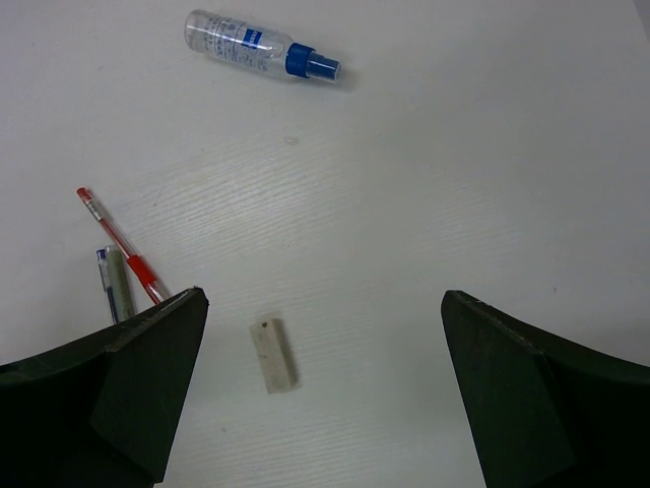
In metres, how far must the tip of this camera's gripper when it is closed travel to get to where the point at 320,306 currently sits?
0.159

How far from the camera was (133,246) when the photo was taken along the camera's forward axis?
0.347 m

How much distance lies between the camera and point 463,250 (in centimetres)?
28.4

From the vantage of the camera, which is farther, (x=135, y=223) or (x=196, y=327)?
(x=135, y=223)

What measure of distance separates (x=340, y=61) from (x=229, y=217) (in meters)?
0.152

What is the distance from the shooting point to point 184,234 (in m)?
0.336

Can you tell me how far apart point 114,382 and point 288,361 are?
230 millimetres

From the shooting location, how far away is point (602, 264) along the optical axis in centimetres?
26.3

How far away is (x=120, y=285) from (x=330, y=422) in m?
0.209

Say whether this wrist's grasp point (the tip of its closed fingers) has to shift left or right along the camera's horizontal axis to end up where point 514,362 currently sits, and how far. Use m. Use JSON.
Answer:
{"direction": "right", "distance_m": 0.044}

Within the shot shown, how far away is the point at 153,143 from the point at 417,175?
0.742 feet

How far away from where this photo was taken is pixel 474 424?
0.379 feet

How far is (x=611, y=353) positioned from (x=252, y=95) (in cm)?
32.1

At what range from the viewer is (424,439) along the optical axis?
0.931ft

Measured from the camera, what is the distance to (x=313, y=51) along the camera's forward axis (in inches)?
11.67

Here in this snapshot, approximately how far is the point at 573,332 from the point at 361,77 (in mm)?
236

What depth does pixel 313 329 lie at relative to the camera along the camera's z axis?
306mm

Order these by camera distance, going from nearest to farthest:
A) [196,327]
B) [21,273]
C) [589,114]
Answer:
[196,327] → [589,114] → [21,273]

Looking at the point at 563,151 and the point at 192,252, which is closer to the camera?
the point at 563,151

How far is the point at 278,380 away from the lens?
0.987 feet

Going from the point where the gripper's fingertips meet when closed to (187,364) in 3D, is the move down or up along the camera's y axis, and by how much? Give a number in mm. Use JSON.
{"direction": "down", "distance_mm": 20}

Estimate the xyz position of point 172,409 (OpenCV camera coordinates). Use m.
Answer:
(-0.045, 0.050, 0.120)

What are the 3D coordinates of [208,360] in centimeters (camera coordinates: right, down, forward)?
(-9.2, 9.6, 32.5)

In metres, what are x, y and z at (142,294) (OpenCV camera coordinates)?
(-0.154, 0.045, 0.342)

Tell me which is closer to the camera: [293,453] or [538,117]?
[538,117]

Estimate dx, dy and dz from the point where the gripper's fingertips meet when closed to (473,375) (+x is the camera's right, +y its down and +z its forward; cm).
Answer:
(4.4, 1.8, -3.4)

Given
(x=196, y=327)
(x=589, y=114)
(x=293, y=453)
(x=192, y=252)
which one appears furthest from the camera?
(x=192, y=252)
